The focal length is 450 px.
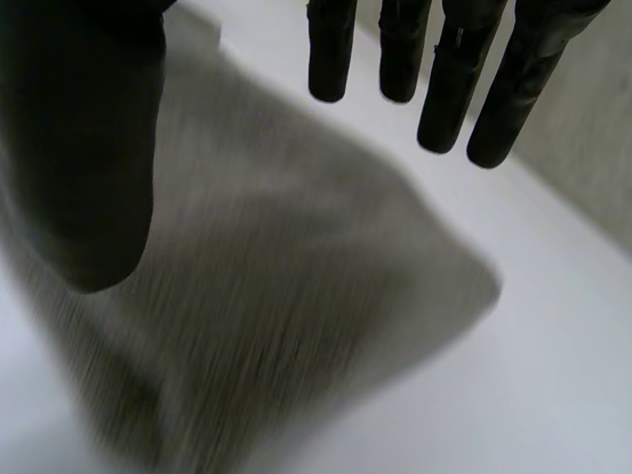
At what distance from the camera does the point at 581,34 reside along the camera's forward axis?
0.567 meters

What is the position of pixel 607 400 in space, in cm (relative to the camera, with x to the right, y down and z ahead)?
(20.9, 11.7, 31.8)

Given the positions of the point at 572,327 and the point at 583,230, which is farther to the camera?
the point at 583,230

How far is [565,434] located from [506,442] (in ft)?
0.165

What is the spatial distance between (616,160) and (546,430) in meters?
0.442

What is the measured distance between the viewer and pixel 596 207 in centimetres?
59.3

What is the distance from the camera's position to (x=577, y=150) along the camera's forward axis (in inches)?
23.40

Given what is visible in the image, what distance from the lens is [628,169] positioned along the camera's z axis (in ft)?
1.844

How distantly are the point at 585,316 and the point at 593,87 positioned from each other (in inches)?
13.23

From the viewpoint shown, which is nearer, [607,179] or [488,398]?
[488,398]

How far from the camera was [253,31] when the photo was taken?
0.511 meters

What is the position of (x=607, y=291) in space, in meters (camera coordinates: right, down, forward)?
(0.302, 0.057, 0.461)

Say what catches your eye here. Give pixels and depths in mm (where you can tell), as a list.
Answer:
- towel [302,297]
- table [552,424]: 274 mm

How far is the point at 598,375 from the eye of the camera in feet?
1.104

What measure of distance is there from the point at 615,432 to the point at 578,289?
0.552ft

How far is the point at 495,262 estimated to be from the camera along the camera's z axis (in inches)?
15.33

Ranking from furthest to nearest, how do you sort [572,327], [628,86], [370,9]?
[370,9] → [628,86] → [572,327]

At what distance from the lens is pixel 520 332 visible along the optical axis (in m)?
0.328
